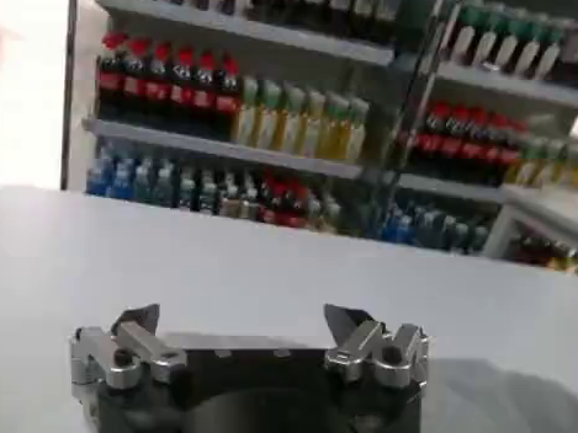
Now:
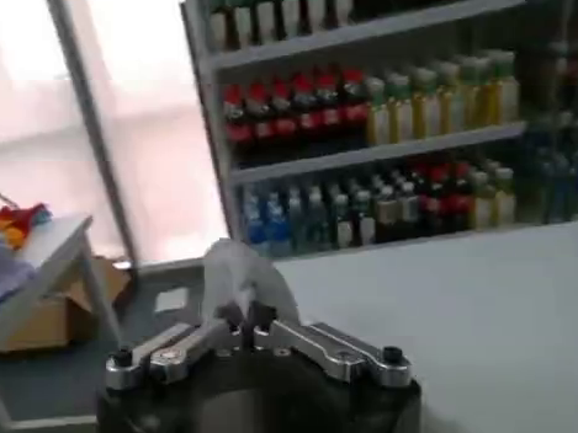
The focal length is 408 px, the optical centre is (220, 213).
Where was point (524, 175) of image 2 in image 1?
[347, 214]
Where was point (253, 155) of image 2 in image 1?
[115, 109]
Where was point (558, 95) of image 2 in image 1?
[387, 155]
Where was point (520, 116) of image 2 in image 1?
[358, 162]
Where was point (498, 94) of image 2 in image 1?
[348, 136]
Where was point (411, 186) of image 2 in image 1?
[254, 193]
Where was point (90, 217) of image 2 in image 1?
out of view
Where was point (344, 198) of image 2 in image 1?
[190, 184]
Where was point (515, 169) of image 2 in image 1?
[343, 208]
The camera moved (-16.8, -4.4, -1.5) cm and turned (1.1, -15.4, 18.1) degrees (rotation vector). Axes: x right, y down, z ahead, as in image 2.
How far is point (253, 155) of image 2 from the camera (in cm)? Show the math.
In image 1: (115, 109)
Lens distortion: small
Corrected for the turn = (115, 109) rotated by (-1.1, 15.4, -18.1) degrees = (201, 141)
Shift in x = 201 - 253 = -52 px
Pixels from centre = 201 - 220 = -19 px
Depth = (focal length × move right - pixels from centre × move ahead) / shift = (408 × (-16.8) - (-19) × (-1.5)) / (-52) = (-6854.4 - 28.5) / (-52) = -6882.9 / (-52) = 132.4 cm
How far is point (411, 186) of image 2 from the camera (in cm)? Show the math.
In image 1: (254, 193)
Lens distortion: small
Corrected for the turn = (254, 193) rotated by (-1.1, 15.4, -18.1) degrees = (360, 172)
Shift in x = 360 - 411 = -51 px
Pixels from centre = 360 - 220 = 140 px
Depth = (focal length × move right - pixels from centre × move ahead) / shift = (408 × (-16.8) - 140 × (-1.5)) / (-51) = (-6854.4 - (-210)) / (-51) = -6644.4 / (-51) = 130.3 cm
